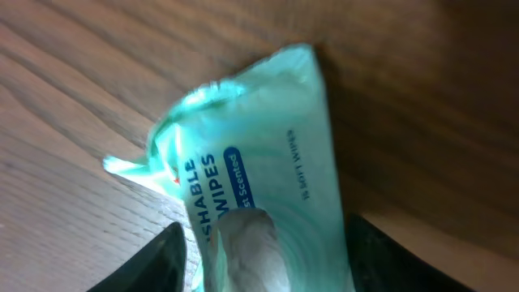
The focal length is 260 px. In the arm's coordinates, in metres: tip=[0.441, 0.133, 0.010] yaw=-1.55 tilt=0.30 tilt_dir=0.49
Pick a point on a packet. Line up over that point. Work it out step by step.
Packet: at (240, 153)
Where the gripper would land: (256, 241)
Gap right in the picture ≈ -0.005 m
Gap up in the picture ≈ 0.033 m
Picture right, in the arm's axes = (cos(yaw), sin(yaw)) = (cos(-1.55), sin(-1.55)) = (0.021, -1.000)
Picture up, in the arm's axes = (-sin(yaw), cos(yaw)) = (1.000, 0.021)
Move = gap right · picture right + gap up · picture up = -0.005 · (0.021, -1.000) + 0.033 · (1.000, 0.021) = (0.033, 0.006) m
Target = tip + move = (0.441, 0.133) + (0.033, 0.006) = (0.474, 0.139) m
Length of the move = √(0.033² + 0.006²) = 0.034 m
Lined up already (within 0.02 m)? 0.034 ≥ 0.02, so no
